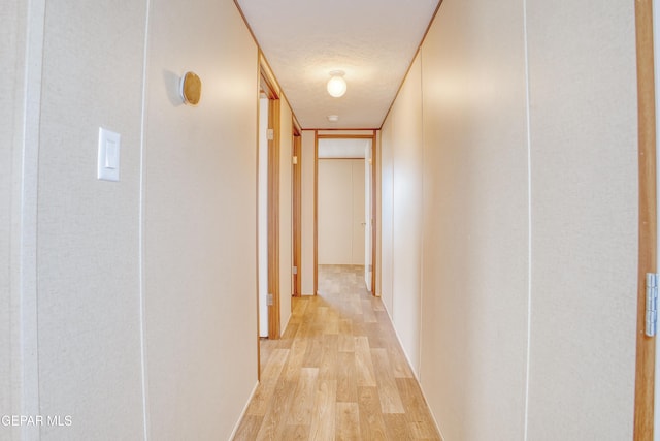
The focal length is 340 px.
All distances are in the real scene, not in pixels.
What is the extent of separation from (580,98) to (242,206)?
158cm

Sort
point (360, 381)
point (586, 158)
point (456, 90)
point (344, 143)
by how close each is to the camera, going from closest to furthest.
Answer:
point (586, 158) → point (456, 90) → point (360, 381) → point (344, 143)

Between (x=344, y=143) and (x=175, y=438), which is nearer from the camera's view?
(x=175, y=438)

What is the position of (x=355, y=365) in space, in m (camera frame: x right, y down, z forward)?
(0.19, 1.11, 2.57)

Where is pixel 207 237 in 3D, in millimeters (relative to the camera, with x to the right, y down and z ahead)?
(-506, 68, 1390)

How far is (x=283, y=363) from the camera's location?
261 cm

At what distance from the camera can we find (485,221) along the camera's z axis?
1188 mm

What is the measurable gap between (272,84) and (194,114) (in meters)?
1.61

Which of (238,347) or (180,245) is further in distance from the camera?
(238,347)

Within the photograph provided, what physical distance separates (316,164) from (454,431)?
3.54 meters

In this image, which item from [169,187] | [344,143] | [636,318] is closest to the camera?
[636,318]

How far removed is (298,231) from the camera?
4383mm

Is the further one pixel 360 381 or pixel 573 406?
pixel 360 381

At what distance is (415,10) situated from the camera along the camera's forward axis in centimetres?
185

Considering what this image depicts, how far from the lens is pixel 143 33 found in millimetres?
918

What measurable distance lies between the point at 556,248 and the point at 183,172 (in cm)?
113

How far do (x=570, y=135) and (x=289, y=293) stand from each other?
322 cm

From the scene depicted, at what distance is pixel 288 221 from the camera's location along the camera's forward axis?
3.57m

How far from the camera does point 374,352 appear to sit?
2809mm

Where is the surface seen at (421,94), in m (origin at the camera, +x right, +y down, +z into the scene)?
(0.60, -0.82, 2.20)

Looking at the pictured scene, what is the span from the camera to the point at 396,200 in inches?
125

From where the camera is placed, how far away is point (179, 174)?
114 centimetres

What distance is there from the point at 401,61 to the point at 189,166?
1.92 m
